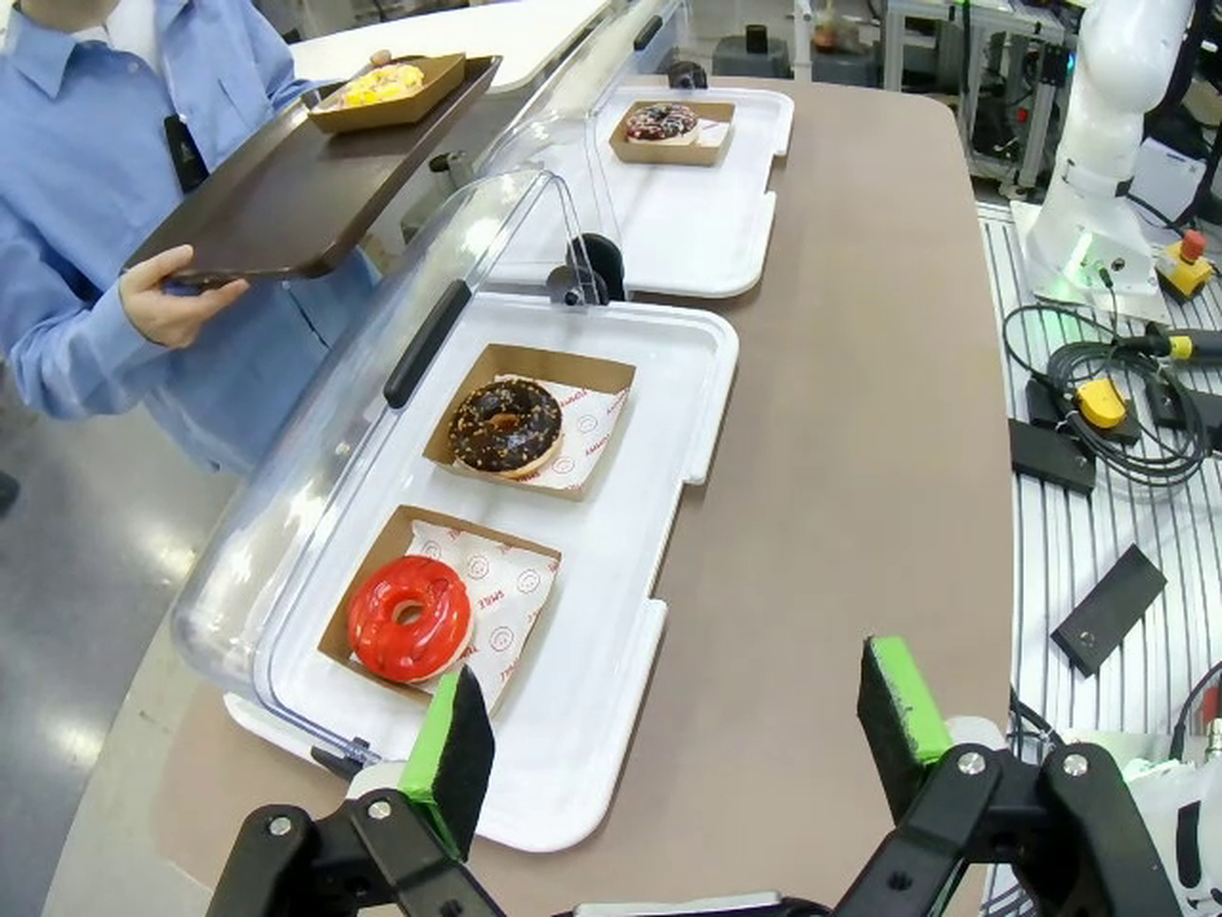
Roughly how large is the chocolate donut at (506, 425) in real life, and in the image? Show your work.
True span ≈ 9.1 cm
Edges: (449, 427), (560, 427)
Span in the image = 560 - 449 = 111 px
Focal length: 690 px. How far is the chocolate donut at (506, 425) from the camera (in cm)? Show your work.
Distance from the camera = focal length * true span / span in the image = 690 * 9.1 / 111 = 56.6 cm
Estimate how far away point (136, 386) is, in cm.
52.7
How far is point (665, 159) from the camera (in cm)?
79.2
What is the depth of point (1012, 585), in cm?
44.2
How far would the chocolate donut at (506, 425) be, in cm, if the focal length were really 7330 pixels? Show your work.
Distance from the camera = focal length * true span / span in the image = 7330 * 9.1 / 111 = 600.9 cm
